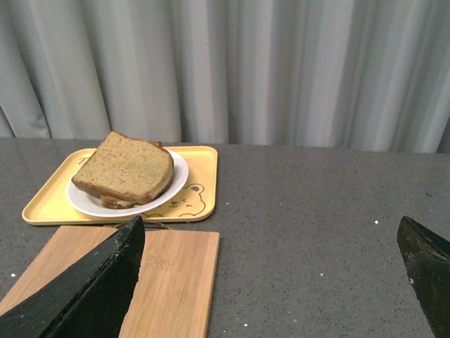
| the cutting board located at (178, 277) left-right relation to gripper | left |
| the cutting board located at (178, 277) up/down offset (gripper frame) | 24.9 cm down |
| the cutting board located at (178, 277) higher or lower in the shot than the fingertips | lower |
